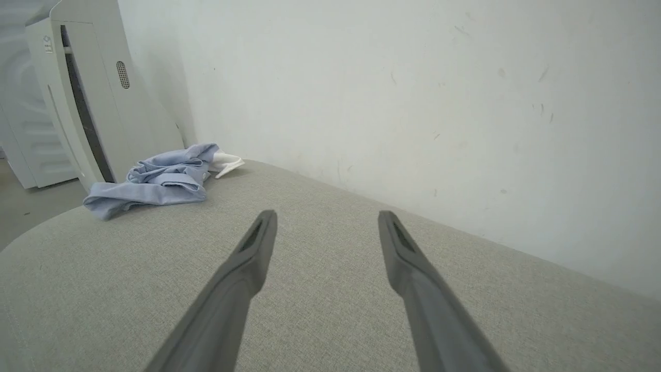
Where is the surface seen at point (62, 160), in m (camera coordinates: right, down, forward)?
(-1.434, -0.239, 1.287)

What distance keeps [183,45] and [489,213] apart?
3.732 feet

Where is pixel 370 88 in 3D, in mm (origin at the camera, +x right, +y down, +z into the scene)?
(89, -269, 578)

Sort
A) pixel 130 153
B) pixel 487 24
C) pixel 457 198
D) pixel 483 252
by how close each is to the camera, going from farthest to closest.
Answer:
pixel 130 153 > pixel 457 198 > pixel 487 24 > pixel 483 252

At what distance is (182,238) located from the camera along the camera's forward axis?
35.5cm

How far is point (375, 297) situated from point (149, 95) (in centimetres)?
111.3

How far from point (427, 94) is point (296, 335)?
1.642 ft

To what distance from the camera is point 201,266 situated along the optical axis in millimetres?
308

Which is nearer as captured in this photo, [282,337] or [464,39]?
[282,337]

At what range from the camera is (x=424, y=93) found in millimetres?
517

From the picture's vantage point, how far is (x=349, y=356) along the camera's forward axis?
21.8cm

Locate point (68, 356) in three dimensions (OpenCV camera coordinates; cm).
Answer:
(-25.6, 14.7, 23.0)

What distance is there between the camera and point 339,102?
0.639 metres

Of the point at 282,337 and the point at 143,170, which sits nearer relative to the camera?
the point at 282,337

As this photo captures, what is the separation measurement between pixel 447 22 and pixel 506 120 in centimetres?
20.6

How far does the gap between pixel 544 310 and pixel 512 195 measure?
29.3 centimetres

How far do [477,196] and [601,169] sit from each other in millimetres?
195

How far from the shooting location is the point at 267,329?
24.0cm

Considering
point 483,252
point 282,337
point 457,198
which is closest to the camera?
point 282,337

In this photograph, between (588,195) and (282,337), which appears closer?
(282,337)

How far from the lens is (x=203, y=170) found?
1.638 ft

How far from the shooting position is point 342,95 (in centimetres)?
62.7

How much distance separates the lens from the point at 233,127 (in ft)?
3.049
